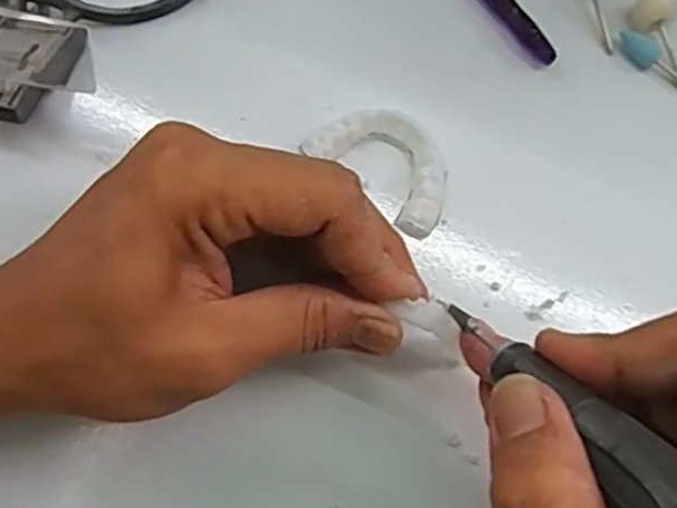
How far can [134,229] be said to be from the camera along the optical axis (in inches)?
8.59

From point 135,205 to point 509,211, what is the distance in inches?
5.98

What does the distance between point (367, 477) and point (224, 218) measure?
0.374 ft

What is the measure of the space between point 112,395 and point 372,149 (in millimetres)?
140

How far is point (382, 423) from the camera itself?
27.8 cm

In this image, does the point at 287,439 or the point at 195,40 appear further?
the point at 195,40

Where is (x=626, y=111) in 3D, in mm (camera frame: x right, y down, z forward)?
(121, -60, 312)

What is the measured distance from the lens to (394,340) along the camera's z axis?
0.821ft

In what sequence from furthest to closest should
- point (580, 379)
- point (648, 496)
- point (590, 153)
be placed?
1. point (590, 153)
2. point (580, 379)
3. point (648, 496)

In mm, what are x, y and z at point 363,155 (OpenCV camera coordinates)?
(10, -40, 305)

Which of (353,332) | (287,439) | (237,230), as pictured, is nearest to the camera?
(237,230)

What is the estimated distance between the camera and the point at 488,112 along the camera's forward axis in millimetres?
312

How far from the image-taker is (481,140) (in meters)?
0.309

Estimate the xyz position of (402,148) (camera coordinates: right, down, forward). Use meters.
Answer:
(0.026, -0.043, 0.305)

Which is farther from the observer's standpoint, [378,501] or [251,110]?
[251,110]

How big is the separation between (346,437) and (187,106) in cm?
14.9

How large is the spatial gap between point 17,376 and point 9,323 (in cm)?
1.7

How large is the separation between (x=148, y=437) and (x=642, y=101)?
238mm

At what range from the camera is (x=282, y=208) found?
222mm

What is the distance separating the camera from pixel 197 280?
9.15 inches

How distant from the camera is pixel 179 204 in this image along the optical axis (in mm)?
216

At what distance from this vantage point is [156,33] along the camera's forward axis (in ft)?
1.058

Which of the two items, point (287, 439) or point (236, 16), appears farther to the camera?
point (236, 16)
